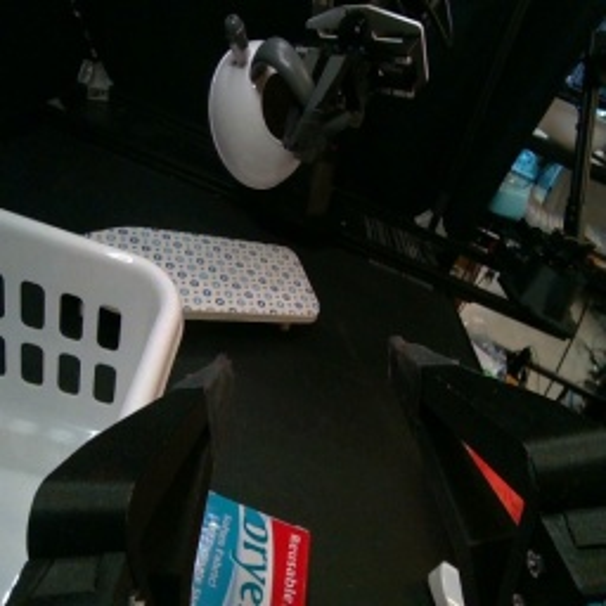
Okay, the surface at (271, 195) versus the surface at (396, 34): which one's closer to the camera?
Answer: That's the surface at (396, 34).
How far back from the lens is the surface at (304, 86)? Answer in inches.
Answer: Depth: 15.3 inches.
Which one's nearer, the surface at (413, 39) or the surface at (562, 325)?
Answer: The surface at (413, 39) is the nearer one.
depth of the surface at (299, 22)
Answer in inches.
Answer: Looks like 27.7 inches.
